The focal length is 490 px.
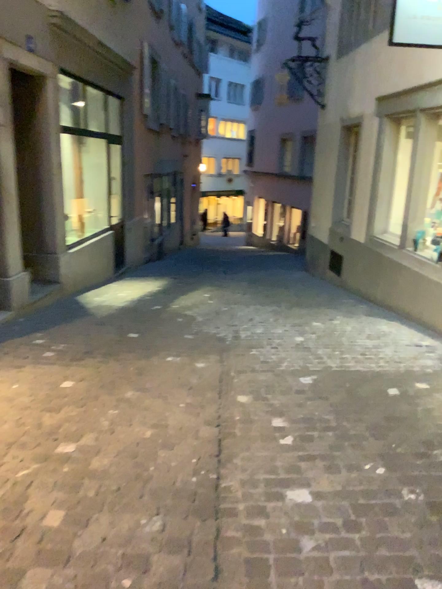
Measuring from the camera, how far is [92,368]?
3.66 m

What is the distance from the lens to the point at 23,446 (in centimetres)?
246

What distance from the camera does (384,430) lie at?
9.27 feet

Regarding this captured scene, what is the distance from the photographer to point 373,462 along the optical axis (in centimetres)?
247

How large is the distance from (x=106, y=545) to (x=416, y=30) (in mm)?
4574

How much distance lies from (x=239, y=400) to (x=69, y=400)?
109cm

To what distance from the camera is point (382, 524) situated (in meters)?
1.98

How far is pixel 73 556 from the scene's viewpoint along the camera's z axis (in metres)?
1.73

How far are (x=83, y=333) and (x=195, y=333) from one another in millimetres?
1090

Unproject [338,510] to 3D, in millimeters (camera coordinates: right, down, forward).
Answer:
(504, 949, 2074)

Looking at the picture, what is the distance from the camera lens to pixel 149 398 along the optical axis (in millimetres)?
3170

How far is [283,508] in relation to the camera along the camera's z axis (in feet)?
6.86

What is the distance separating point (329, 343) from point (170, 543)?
3075mm

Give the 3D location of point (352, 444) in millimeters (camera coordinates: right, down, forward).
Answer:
(723, 855, 2666)

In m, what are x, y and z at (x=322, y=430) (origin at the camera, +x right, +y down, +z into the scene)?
(0.60, 0.83, 2.84)

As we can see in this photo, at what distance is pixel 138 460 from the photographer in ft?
7.87

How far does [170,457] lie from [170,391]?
35.2 inches

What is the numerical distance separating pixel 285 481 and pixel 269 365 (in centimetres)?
168
